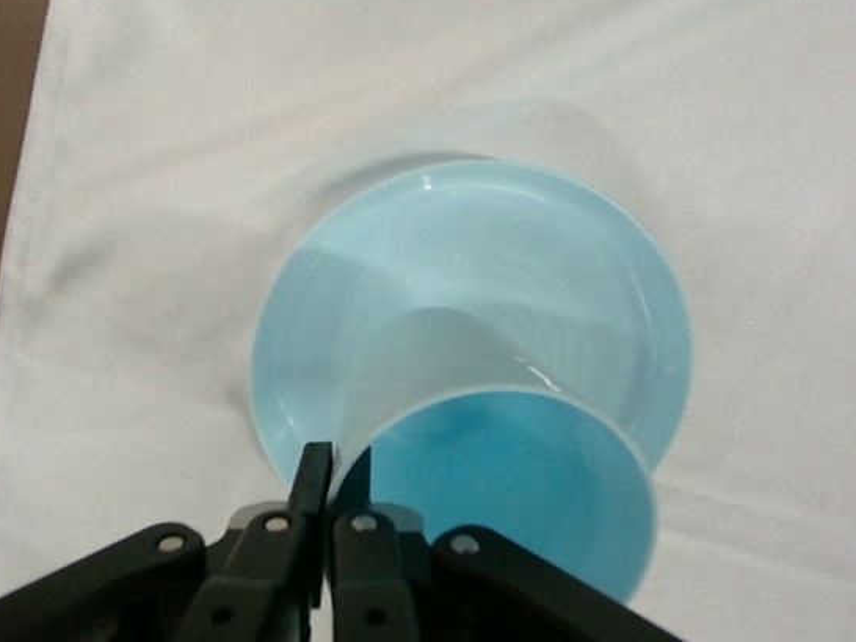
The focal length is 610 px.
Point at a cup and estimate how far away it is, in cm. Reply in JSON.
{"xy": [478, 324], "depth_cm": 25.5}
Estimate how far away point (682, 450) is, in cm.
28.5
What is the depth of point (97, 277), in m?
0.257
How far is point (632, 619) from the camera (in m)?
0.092
